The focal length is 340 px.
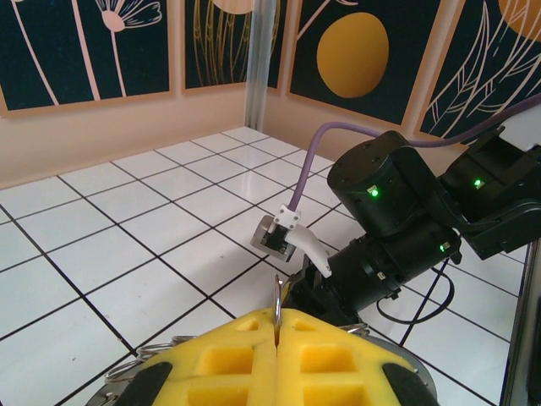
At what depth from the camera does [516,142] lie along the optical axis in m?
0.253

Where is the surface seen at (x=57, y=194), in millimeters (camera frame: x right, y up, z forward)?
(-346, 16, 541)

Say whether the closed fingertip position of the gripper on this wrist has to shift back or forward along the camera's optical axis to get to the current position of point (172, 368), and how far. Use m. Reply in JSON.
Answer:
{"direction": "back", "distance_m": 0.031}

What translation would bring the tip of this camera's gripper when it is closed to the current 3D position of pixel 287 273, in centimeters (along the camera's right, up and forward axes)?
(2.4, -5.8, 35.4)

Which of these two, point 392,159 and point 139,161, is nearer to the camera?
point 392,159

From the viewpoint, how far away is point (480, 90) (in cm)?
62.1

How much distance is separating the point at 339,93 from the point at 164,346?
2.239 feet

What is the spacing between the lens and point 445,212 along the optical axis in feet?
0.833

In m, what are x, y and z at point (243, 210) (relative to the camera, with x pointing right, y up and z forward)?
(-0.044, -0.009, 0.567)

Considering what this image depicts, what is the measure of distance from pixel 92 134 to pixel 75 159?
0.059 metres

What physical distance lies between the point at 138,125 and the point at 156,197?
233mm

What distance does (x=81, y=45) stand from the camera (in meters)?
0.572

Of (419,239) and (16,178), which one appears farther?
(16,178)

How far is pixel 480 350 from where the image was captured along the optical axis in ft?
1.227

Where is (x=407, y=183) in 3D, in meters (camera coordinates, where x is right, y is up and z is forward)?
(0.105, 0.016, 0.253)

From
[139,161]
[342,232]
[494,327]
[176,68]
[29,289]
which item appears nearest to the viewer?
[29,289]

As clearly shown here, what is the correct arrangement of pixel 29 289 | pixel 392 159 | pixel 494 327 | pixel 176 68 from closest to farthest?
pixel 392 159 → pixel 29 289 → pixel 494 327 → pixel 176 68

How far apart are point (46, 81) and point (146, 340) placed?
47.6 centimetres

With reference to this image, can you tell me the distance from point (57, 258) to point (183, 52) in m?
0.516

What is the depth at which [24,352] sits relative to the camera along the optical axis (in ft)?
1.026

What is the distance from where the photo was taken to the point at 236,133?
2.885 ft

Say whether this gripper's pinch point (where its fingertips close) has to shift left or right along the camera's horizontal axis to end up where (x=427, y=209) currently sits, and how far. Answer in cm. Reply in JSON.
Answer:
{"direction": "right", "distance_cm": 12.3}

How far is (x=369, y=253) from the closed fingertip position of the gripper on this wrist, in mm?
213

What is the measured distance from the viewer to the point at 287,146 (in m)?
0.845

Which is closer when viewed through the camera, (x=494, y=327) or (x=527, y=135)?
(x=527, y=135)

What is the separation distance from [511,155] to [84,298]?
43.5 centimetres

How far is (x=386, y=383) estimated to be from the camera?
58mm
